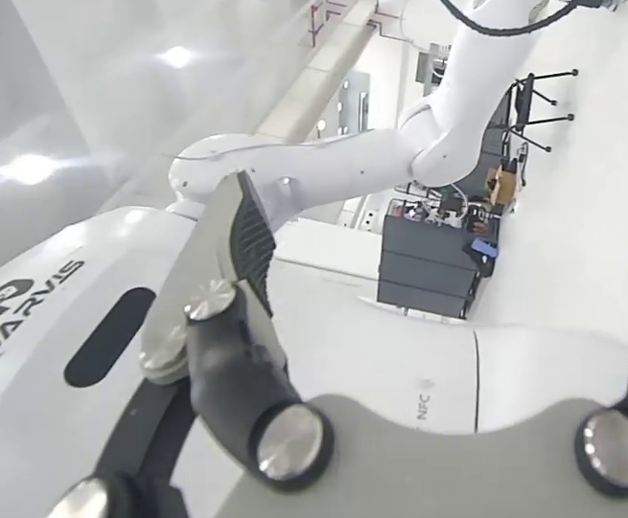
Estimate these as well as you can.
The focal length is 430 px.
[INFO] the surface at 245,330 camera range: 91 mm
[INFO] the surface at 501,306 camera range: 4464 mm
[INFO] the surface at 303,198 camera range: 574 mm
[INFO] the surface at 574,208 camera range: 2586 mm
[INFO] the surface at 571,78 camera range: 3013 mm
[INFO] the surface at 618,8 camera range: 2152 mm
